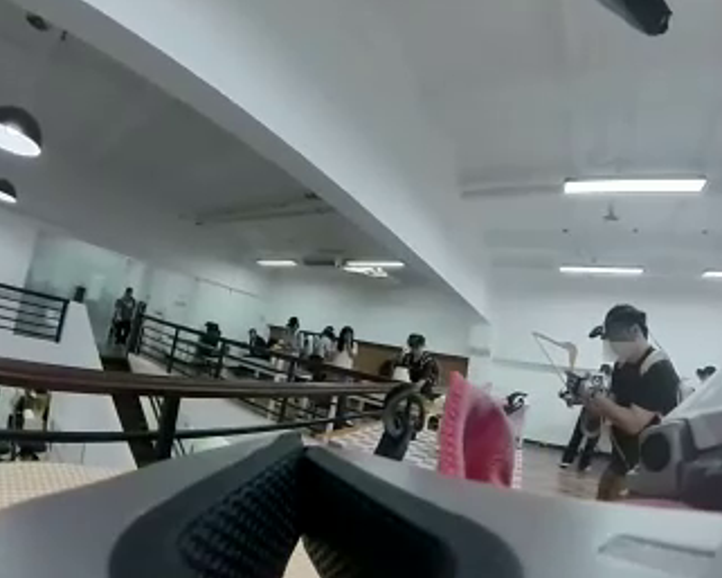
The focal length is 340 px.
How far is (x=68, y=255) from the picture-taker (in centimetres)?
539.7

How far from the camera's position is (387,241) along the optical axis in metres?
3.099

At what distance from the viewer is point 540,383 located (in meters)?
6.666

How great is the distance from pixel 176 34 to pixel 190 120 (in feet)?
10.806

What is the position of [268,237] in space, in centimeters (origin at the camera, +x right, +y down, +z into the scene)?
(-210.7, -120.0, 755.4)

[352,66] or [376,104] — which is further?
[376,104]

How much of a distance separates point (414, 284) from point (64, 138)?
24.201ft

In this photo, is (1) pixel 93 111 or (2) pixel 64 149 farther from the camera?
(2) pixel 64 149

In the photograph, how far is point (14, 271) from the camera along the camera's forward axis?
4421mm

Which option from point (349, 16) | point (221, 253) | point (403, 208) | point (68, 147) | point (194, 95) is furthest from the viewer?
point (221, 253)

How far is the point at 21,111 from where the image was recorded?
153.9 centimetres

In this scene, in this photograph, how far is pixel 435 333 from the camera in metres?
7.263

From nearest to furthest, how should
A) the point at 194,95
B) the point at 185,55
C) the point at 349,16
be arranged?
the point at 185,55
the point at 194,95
the point at 349,16

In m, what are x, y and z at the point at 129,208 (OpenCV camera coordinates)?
(-4.742, -1.684, 5.893)

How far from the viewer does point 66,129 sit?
3836 millimetres

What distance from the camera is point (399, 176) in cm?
310.1

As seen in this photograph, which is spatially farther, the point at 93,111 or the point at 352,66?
the point at 93,111

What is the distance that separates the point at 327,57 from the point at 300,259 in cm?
550.8

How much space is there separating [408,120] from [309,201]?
2859 millimetres

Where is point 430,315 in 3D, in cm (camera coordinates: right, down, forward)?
(149.9, 57.9, 734.8)

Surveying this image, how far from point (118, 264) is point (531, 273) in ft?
29.885

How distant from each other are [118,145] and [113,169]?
1061 millimetres

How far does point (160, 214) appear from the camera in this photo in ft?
21.502
